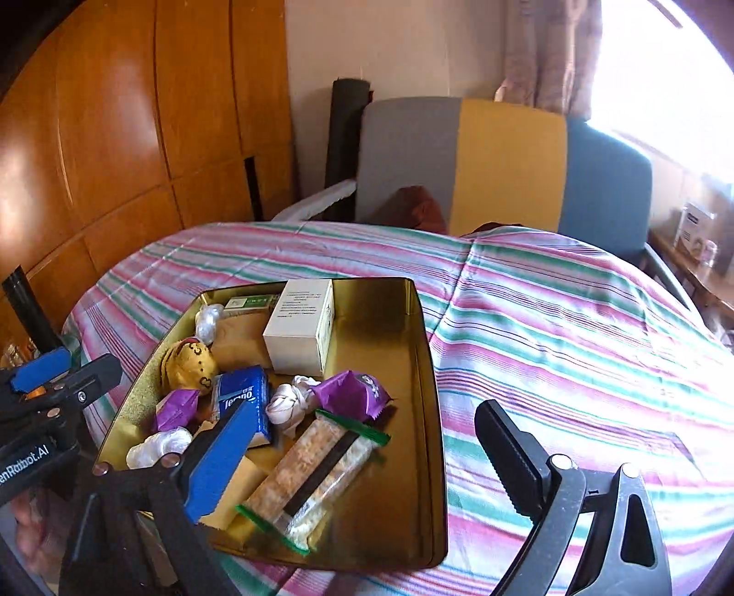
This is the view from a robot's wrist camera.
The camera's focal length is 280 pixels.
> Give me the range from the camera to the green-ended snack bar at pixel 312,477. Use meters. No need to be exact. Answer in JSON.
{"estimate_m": 0.16}
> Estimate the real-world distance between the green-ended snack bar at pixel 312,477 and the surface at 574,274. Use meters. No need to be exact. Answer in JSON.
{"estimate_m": 0.47}
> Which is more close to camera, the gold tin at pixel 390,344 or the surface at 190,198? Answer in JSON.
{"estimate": "gold tin at pixel 390,344"}
